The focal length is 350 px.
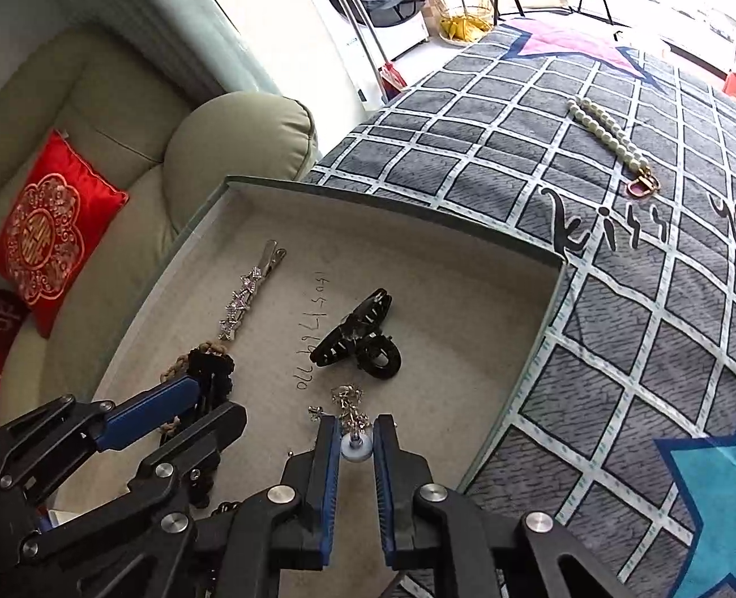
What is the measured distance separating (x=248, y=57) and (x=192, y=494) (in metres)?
0.846

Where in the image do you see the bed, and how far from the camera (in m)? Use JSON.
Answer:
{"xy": [646, 316], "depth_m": 0.120}

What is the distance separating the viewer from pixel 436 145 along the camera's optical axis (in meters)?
0.208

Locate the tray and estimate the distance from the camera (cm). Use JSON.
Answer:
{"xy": [408, 210], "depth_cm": 14.4}

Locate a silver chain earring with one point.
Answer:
(352, 423)

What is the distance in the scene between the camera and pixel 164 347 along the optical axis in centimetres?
19.9

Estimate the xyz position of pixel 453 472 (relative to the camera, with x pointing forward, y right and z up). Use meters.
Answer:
(0.116, 0.033, -0.064)

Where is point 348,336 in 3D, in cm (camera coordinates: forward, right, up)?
(14.0, -0.8, -1.5)

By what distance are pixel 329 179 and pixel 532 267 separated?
156 mm

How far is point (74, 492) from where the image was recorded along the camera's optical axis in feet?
0.517

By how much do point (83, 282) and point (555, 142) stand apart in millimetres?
757

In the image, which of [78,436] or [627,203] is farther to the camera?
[627,203]

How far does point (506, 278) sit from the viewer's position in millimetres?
130

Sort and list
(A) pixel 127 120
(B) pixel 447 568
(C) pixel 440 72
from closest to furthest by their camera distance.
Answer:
(B) pixel 447 568
(C) pixel 440 72
(A) pixel 127 120

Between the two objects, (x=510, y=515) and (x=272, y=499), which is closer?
(x=272, y=499)

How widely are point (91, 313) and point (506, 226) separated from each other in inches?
23.87

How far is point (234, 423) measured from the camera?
136 mm

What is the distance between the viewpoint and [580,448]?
10.7 centimetres

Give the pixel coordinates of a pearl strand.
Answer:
(609,132)

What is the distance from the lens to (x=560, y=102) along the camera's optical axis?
7.91 inches

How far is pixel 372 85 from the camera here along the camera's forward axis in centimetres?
113.6
